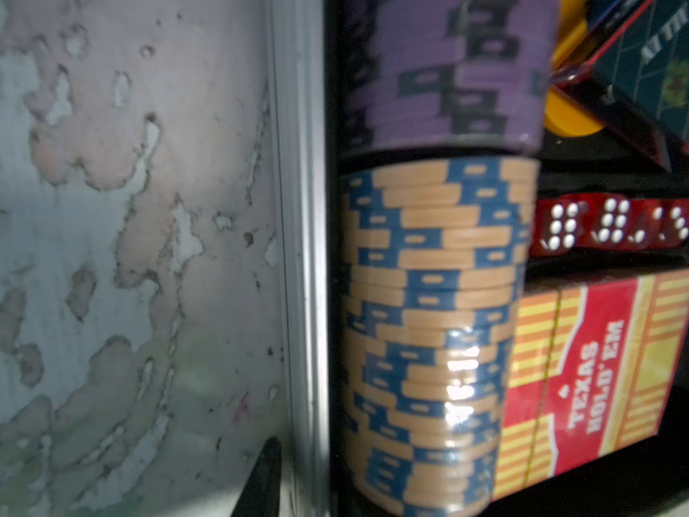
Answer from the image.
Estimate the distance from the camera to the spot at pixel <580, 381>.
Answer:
~4.1 inches
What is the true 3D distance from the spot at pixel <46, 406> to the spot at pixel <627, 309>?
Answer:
~7.0 inches
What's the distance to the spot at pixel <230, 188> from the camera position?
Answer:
~3.0 inches
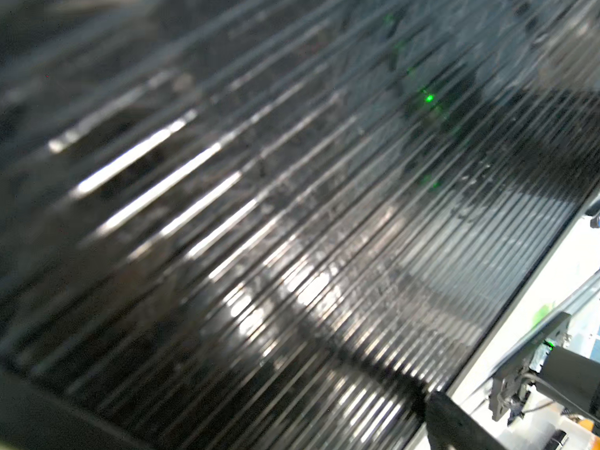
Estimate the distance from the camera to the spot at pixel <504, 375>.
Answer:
~11.4 inches
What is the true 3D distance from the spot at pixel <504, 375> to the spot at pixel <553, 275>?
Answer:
~5.3 inches
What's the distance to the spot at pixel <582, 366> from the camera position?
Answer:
~12.0 inches
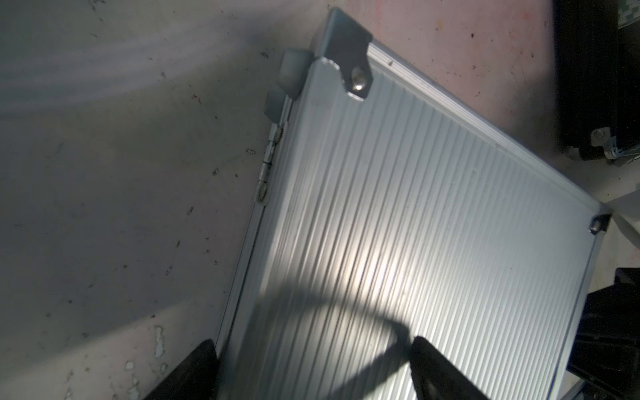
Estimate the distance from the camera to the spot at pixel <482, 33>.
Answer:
~6.4 inches
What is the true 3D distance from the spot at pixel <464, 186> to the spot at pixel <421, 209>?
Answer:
~1.0 inches
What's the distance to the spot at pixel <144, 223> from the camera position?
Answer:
~4.2 inches
